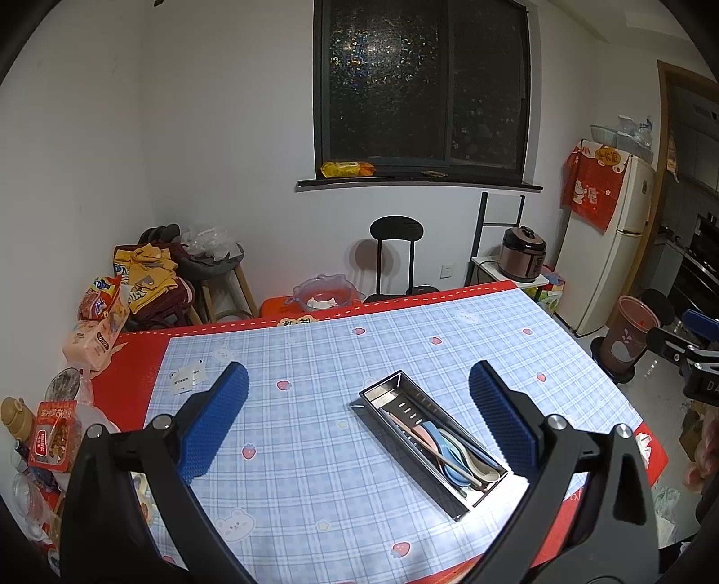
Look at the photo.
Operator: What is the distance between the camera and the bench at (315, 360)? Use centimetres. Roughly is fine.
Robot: About 58 centimetres.
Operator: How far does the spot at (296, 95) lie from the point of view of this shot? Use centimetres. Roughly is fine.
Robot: About 100 centimetres.
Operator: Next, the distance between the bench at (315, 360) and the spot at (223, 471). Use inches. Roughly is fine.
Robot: About 12 inches.
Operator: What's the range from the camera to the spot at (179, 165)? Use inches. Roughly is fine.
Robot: About 39 inches.
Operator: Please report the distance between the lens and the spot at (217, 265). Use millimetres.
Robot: About 1025 millimetres.
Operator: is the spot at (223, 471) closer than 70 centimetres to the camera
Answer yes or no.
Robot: Yes.
